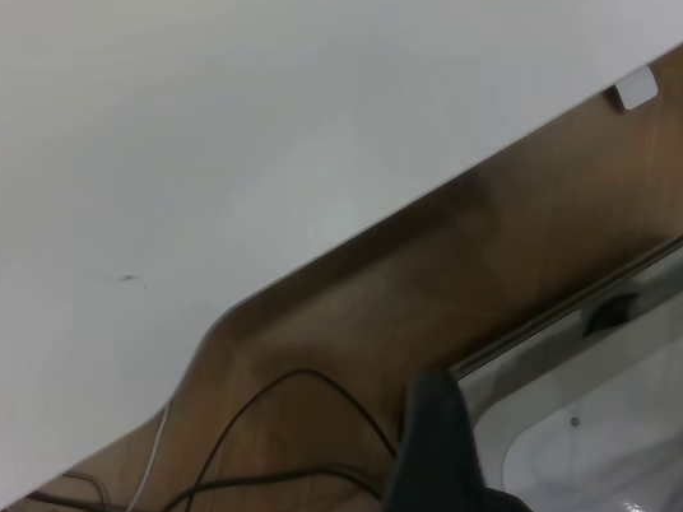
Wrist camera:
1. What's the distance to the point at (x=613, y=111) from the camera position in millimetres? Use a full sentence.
The estimated depth of the point at (x=613, y=111) from the camera is 1011 millimetres.
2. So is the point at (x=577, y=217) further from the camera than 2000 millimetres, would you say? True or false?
False
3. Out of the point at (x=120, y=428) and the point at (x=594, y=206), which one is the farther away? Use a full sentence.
Of the point at (x=120, y=428) and the point at (x=594, y=206), the one farther from the camera is the point at (x=594, y=206).
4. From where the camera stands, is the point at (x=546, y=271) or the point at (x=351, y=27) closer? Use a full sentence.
Of the point at (x=546, y=271) and the point at (x=351, y=27), the camera is closer to the point at (x=351, y=27).
